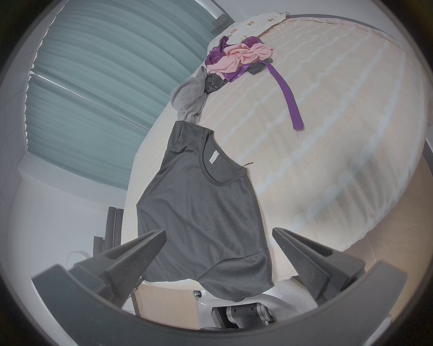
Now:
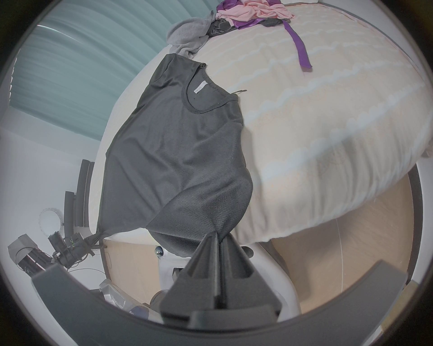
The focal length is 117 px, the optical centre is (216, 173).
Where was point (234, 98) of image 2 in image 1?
[245, 172]
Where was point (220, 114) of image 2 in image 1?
[236, 189]
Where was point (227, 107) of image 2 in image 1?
[240, 182]
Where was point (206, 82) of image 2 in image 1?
[217, 152]
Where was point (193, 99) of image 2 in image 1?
[211, 170]
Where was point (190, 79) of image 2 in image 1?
[203, 147]
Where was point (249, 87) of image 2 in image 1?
[254, 158]
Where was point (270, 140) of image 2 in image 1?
[277, 209]
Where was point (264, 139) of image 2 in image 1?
[273, 209]
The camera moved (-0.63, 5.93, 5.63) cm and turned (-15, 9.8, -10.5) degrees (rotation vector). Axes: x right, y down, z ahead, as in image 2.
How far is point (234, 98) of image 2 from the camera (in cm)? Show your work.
Same point in image 1: (245, 172)
Lens distortion: too large to triangulate
Depth ~ 15.3 cm
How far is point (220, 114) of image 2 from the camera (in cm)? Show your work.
Same point in image 1: (236, 189)
Lens distortion: small
With the camera's turn undone = (236, 189) rotated by (15, -9.8, 10.5) degrees = (215, 160)
Disparity in y = 160 - 114 = 46 px
Pixels from centre = 160 - 173 = -13 px
Depth = (focal length * move down - pixels from centre * move ahead) / disparity = (117 * 5.93 - (-13) * 5.63) / 46 = (693.81 - (-73.19)) / 46 = 767 / 46 = 16.7 cm
